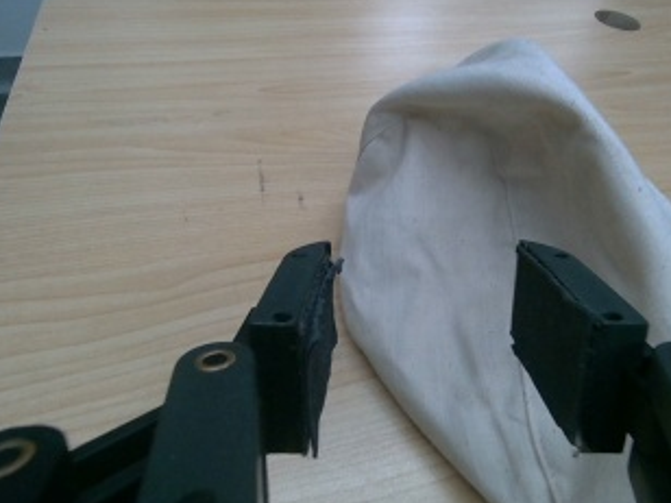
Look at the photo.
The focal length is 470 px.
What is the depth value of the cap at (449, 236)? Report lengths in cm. Its depth is about 21.0 centimetres.
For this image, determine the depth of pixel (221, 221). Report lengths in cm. Around 26.4 centimetres.
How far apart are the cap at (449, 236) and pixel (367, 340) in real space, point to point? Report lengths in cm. That's roughly 5.9 centimetres.
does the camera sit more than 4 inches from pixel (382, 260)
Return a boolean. true
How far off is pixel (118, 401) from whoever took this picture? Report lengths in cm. Around 19.6 centimetres.
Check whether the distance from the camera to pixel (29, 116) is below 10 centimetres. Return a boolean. false
